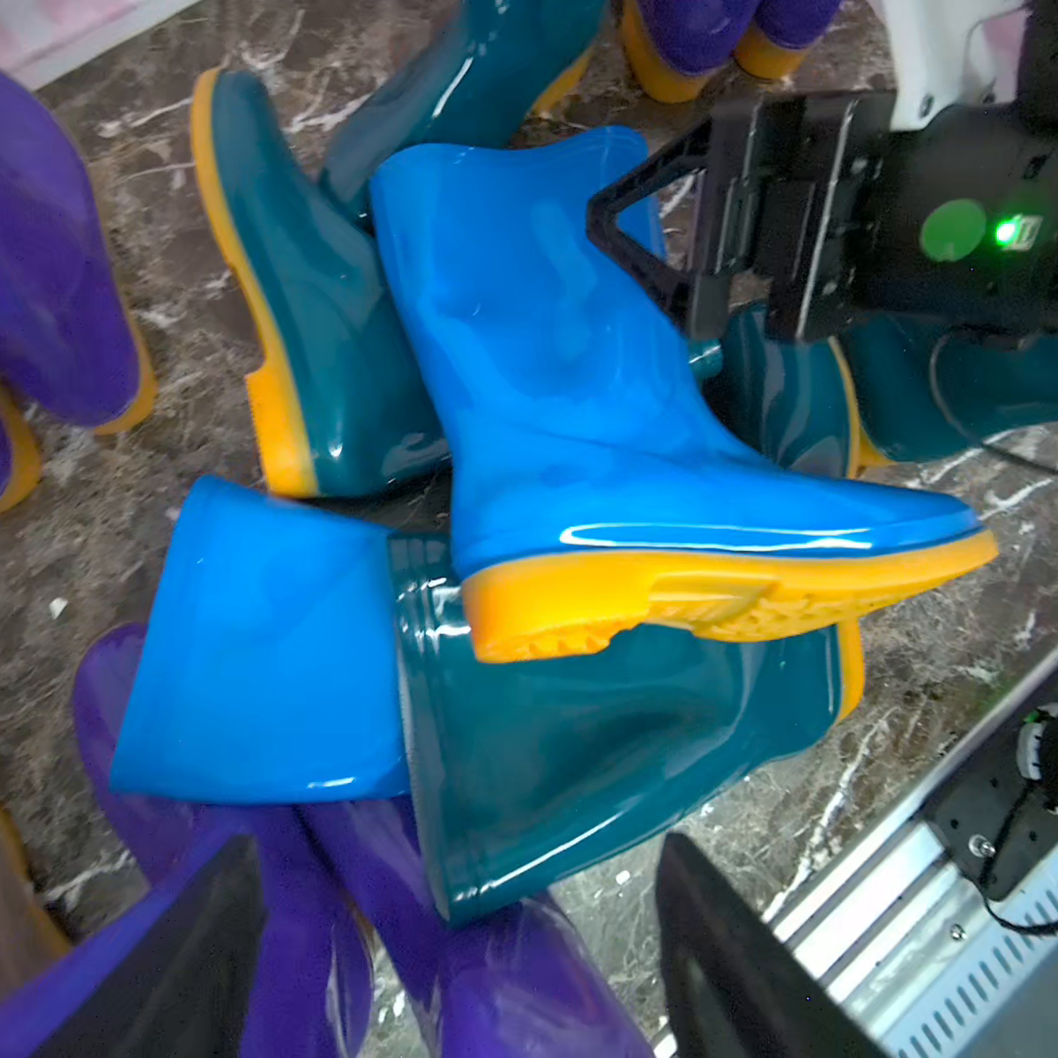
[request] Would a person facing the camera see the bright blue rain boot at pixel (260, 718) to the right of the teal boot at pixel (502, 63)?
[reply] yes
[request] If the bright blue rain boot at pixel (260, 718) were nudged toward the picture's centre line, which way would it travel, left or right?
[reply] right
